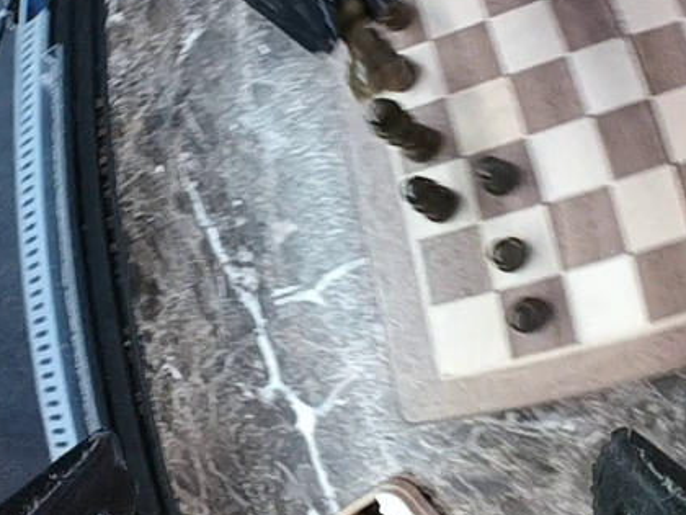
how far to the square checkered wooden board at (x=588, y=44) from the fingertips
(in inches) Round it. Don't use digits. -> Eight inches.
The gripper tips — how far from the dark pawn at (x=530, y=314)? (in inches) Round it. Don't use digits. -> Six inches.
